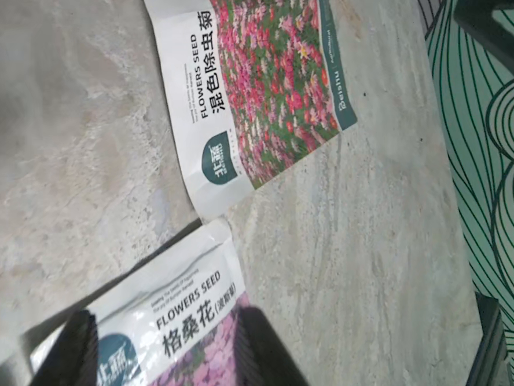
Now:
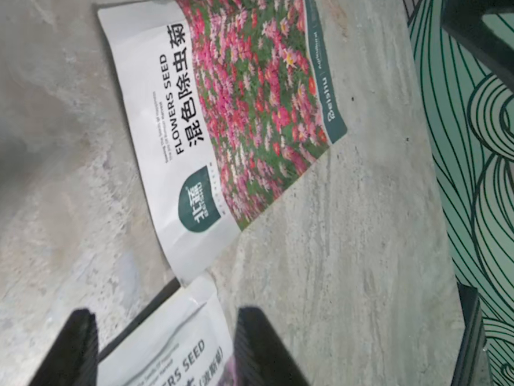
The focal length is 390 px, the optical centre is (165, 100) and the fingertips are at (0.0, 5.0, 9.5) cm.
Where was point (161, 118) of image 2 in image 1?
[190, 86]
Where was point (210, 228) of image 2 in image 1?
[228, 183]
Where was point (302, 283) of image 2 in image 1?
[310, 250]
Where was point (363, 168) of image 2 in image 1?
[374, 159]
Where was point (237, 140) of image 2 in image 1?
[254, 114]
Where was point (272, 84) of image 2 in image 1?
[287, 71]
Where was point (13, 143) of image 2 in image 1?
[78, 89]
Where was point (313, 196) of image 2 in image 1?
[323, 175]
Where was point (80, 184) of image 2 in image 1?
[125, 129]
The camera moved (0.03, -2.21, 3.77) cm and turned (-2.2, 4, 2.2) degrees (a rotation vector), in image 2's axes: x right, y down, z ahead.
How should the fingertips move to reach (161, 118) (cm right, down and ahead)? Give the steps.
Same point in image 1: (190, 86)
Lens distortion: small
Corrected for the turn = (190, 86) rotated by (2.2, -4, -2.2) degrees = (162, 71)
Parallax in y = 71 − 118 = -47 px
Pixels from centre = 71 − 100 = -29 px
Depth = (focal length × move down − pixels from centre × move ahead) ÷ parallax = (390 × (-2.21) − (-29) × 3.77) ÷ (-47) = (-861.9 − (-109.33)) ÷ (-47) = -752.57 ÷ (-47) = 16.0 cm
Right of the camera = (x − centre x) × depth ÷ focal length = (161 − 165) × 16.0 ÷ 390 = -0.2 cm
Down from the camera = (y − centre y) × depth ÷ focal length = (118 − 100) × 16.0 ÷ 390 = 0.7 cm
From the fingertips = (right, down, depth) − fingertips = (-0.2, 0.7, 16.0) − (0.0, 5.0, 9.5) = (-0.2, -4.3, 6.5) cm
Would the fingertips close on that exact spot? no
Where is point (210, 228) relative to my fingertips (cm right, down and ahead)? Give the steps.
Same point in image 1: (228, 183)
Lens distortion: small
Corrected for the turn = (228, 183) rotated by (2.2, -4, -2.2) degrees = (203, 165)
Parallax in y = 165 − 228 = -63 px
Pixels from centre = 165 − 100 = 65 px
Depth = (focal length × move down − pixels from centre × move ahead) ÷ parallax = (390 × (-2.21) − 65 × 3.77) ÷ (-63) = (-861.9 − 245.05) ÷ (-63) = -1106.95 ÷ (-63) = 17.6 cm
Right of the camera ≈ 2.1 cm
Down from the camera ≈ 5.4 cm
From the fingertips = (right, down, depth) − fingertips = (2.1, 5.4, 17.6) − (0.0, 5.0, 9.5) = (2.1, 0.4, 8.1) cm
Would the fingertips close on that exact spot? no
